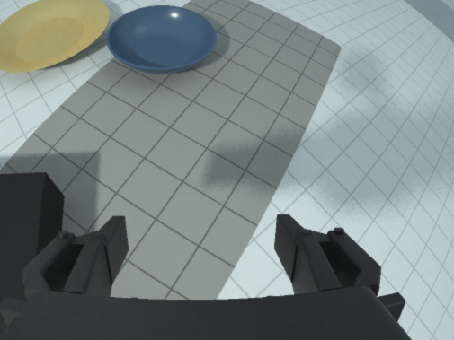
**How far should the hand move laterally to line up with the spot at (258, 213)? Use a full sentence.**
Seen from the wrist camera, the spot at (258, 213) is offset from the fingertips by 5.1 centimetres to the right.

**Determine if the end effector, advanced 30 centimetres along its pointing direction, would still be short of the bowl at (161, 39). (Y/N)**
N

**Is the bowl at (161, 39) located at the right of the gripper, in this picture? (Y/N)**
N

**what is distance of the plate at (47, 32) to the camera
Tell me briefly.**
The depth of the plate at (47, 32) is 32.9 centimetres.

